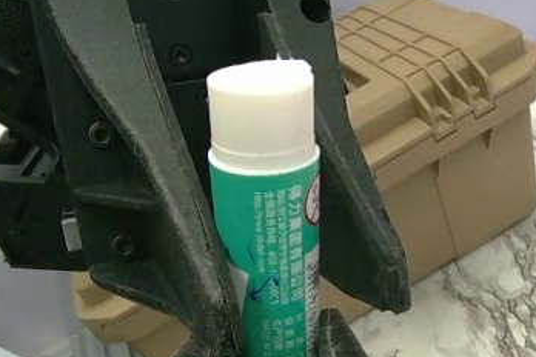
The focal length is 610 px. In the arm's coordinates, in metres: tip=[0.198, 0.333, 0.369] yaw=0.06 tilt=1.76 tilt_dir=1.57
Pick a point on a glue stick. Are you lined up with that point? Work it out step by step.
Glue stick: pixel (264, 157)
Going straight down, the gripper lands at: (284, 321)
Offset right in the picture ≈ 0.019 m (measured in the arm's xy plane; from this camera angle, the point appears left of the landing spot)
Offset up in the picture ≈ -0.019 m (measured in the arm's xy plane; from this camera angle, the point appears above the landing spot)
Picture right, in the arm's axes = (cos(yaw), sin(yaw)) = (cos(0.06), sin(0.06)) = (0.998, 0.060)
Picture up, in the arm's axes = (-sin(yaw), cos(yaw)) = (-0.060, 0.998)
Move = offset right * picture right + offset up * picture up = 0.019 * (0.998, 0.060) + (-0.019) * (-0.060, 0.998) = (0.020, -0.018) m
Target = tip + move = (0.198, 0.333) + (0.020, -0.018) = (0.218, 0.315) m
Distance to move = sqrt(0.020^2 + (-0.018)^2) = 0.027 m
Lined up (within 0.02 m)? 0.027 >= 0.02, so no
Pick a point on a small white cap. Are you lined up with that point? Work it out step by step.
Small white cap: pixel (261, 100)
Going straight down, the gripper lands at: (284, 321)
Offset right in the picture ≈ 0.021 m (measured in the arm's xy plane; from this camera angle, the point appears left of the landing spot)
Offset up in the picture ≈ -0.017 m (measured in the arm's xy plane; from this camera angle, the point appears above the landing spot)
Picture right, in the arm's axes = (cos(yaw), sin(yaw)) = (cos(0.06), sin(0.06)) = (0.998, 0.060)
Picture up, in the arm's axes = (-sin(yaw), cos(yaw)) = (-0.060, 0.998)
Move = offset right * picture right + offset up * picture up = 0.021 * (0.998, 0.060) + (-0.017) * (-0.060, 0.998) = (0.022, -0.016) m
Target = tip + move = (0.198, 0.333) + (0.022, -0.016) = (0.220, 0.317) m
Distance to move = sqrt(0.022^2 + (-0.016)^2) = 0.027 m
Lined up (within 0.02 m)? 0.027 >= 0.02, so no
